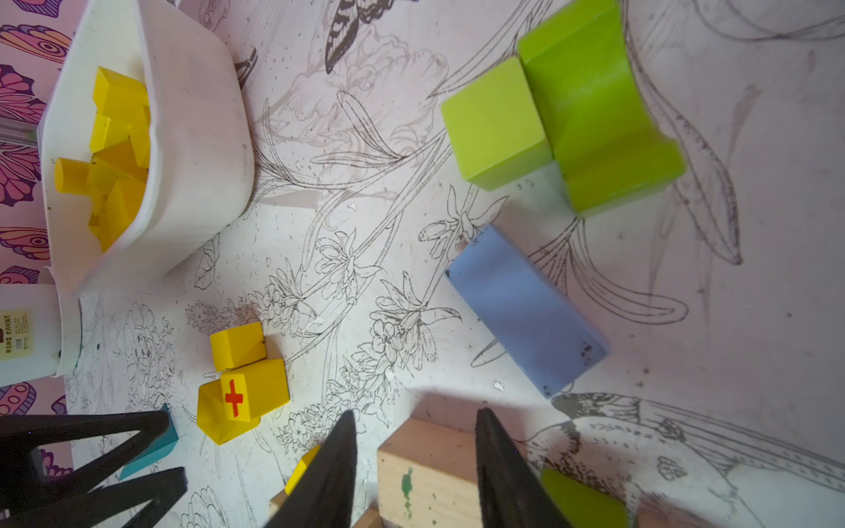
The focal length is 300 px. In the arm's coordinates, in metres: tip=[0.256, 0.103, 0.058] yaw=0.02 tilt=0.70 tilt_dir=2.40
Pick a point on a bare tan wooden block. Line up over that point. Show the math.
Bare tan wooden block: at (427, 455)
Where the gripper would land: (474, 373)
Gap right in the image: about -0.013 m
Gap up in the image: about -0.028 m
Image right, in the arm's axes = (cos(yaw), sin(yaw)) = (cos(0.02), sin(0.02)) = (1.000, 0.020)
Image up, in the arm's axes = (-sin(yaw), cos(yaw)) = (-0.020, 1.000)
Move = gap right * image right + gap up * image up = -0.013 * (1.000, 0.020) + (-0.028) * (-0.020, 1.000) = (-0.012, -0.028) m
Target = tip + move = (0.256, 0.103) + (-0.012, -0.028) = (0.244, 0.075) m
Distance to move = sqrt((-0.012)^2 + (-0.028)^2) = 0.030 m
Lined up before the move (within 0.02 m)? 0.030 >= 0.02, so no
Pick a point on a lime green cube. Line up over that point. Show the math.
Lime green cube: at (494, 125)
Where the gripper would land: (474, 373)
Gap right in the image: about 0.019 m
Gap up in the image: about 0.094 m
Image right, in the arm's axes = (cos(yaw), sin(yaw)) = (cos(0.02), sin(0.02)) = (1.000, 0.020)
Image up, in the arm's axes = (-sin(yaw), cos(yaw)) = (-0.020, 1.000)
Move = gap right * image right + gap up * image up = 0.019 * (1.000, 0.020) + 0.094 * (-0.020, 1.000) = (0.017, 0.094) m
Target = tip + move = (0.256, 0.103) + (0.017, 0.094) = (0.273, 0.197) m
Distance to move = sqrt(0.017^2 + 0.094^2) = 0.096 m
Lined up before the move (within 0.02 m)? 0.096 >= 0.02, so no
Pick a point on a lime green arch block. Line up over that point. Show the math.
Lime green arch block: at (617, 158)
Where the gripper would land: (474, 373)
Gap right in the image: about 0.054 m
Gap up in the image: about 0.079 m
Image right, in the arm's axes = (cos(yaw), sin(yaw)) = (cos(0.02), sin(0.02)) = (1.000, 0.020)
Image up, in the arm's axes = (-sin(yaw), cos(yaw)) = (-0.020, 1.000)
Move = gap right * image right + gap up * image up = 0.054 * (1.000, 0.020) + 0.079 * (-0.020, 1.000) = (0.052, 0.080) m
Target = tip + move = (0.256, 0.103) + (0.052, 0.080) = (0.308, 0.183) m
Distance to move = sqrt(0.052^2 + 0.080^2) = 0.095 m
Lined up before the move (within 0.02 m)? 0.095 >= 0.02, so no
